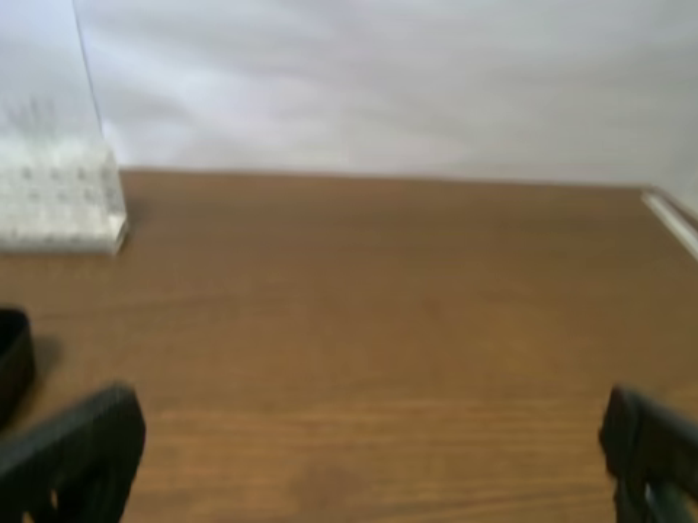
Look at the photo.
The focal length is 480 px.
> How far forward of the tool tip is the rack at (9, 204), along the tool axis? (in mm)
305 mm
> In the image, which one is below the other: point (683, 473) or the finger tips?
point (683, 473)
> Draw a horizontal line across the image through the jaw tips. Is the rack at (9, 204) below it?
no
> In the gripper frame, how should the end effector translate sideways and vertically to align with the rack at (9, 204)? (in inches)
left: 12.5 in, down: 2.8 in
